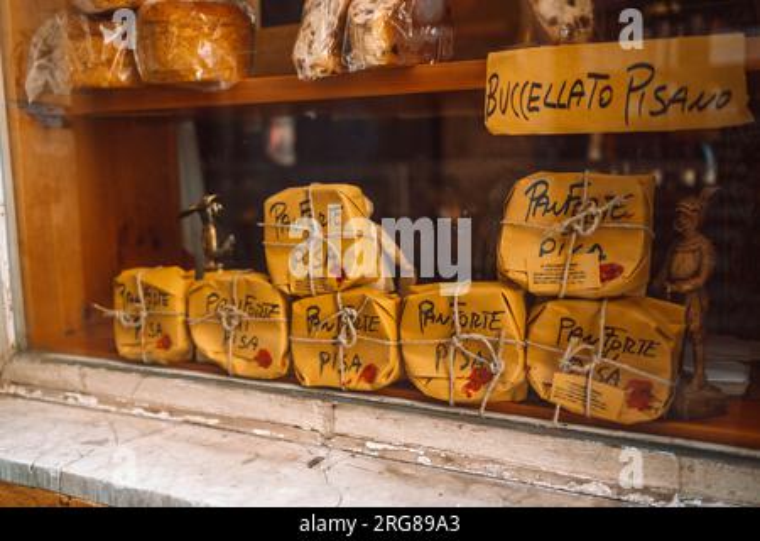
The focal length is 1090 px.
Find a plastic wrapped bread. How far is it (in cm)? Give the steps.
Pixel: (78, 56)
Edge pixels: (27, 61), (132, 53)
Apparent size = √((132 − 27)² + (61 − 53)²) = 105 px
Real size ≈ 13.9 cm
Depth = focal length × real size / apparent size = 1090 × 13.9 / 105 = 144.3 cm
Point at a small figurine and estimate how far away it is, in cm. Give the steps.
Pixel: (696, 301)
Edge pixels: (689, 196), (698, 418)
Apparent size = √((698 − 689)² + (418 − 196)²) = 222 px
Real size ≈ 23.9 cm
Depth = focal length × real size / apparent size = 1090 × 23.9 / 222 = 117.3 cm
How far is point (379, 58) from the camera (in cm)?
124.8
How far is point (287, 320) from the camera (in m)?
1.33
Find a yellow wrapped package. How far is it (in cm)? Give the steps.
Pixel: (607, 357)
Edge pixels: (527, 352), (678, 360)
Apparent size = √((678 − 527)² + (360 − 352)²) = 151 px
Real size ≈ 16.2 cm
Depth = focal length × real size / apparent size = 1090 × 16.2 / 151 = 116.9 cm
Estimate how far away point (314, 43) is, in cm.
128.6
